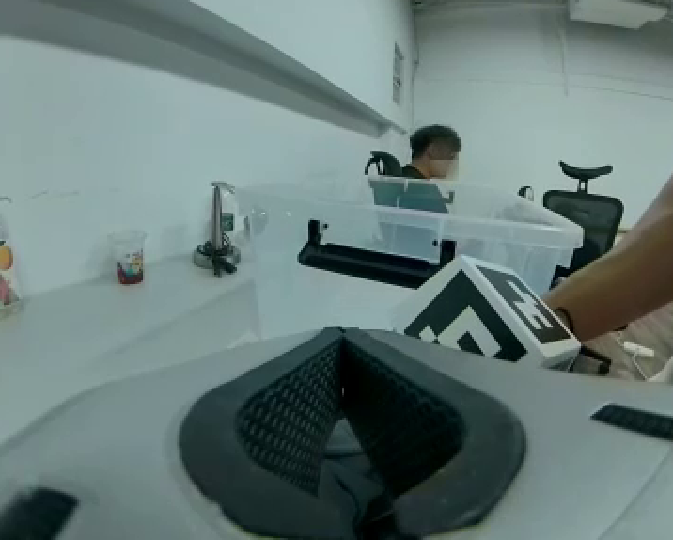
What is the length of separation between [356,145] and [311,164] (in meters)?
0.713

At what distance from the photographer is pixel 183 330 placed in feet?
1.790

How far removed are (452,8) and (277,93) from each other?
114.12 inches

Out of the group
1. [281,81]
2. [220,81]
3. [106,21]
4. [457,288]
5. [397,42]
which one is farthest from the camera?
[397,42]

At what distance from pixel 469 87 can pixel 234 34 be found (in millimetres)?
2892

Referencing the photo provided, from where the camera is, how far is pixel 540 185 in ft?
8.528

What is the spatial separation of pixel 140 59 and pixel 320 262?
0.778 meters

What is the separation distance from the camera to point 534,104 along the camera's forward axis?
7.635 feet

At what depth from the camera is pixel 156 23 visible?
527 mm

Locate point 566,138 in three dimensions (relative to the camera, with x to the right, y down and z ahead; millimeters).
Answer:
(2498, -1259, 2319)

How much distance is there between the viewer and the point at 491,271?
14.0 centimetres

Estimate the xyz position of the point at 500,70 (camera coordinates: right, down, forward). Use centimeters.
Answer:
(184.2, -207.4, 232.8)

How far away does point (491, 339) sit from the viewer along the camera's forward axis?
0.398 feet

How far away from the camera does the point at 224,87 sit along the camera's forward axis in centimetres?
83.4

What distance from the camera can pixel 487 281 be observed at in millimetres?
129

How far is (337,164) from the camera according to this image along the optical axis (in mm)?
1803

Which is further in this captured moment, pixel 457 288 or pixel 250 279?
pixel 250 279

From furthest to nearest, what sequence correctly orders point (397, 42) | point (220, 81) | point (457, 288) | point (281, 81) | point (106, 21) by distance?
point (397, 42) → point (281, 81) → point (220, 81) → point (106, 21) → point (457, 288)

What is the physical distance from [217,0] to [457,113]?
2.930m

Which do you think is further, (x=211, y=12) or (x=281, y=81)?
(x=281, y=81)

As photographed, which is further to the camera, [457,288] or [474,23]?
[474,23]

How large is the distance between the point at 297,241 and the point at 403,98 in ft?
9.211

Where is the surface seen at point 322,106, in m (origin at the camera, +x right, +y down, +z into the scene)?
(-0.086, -0.939, 1.460)
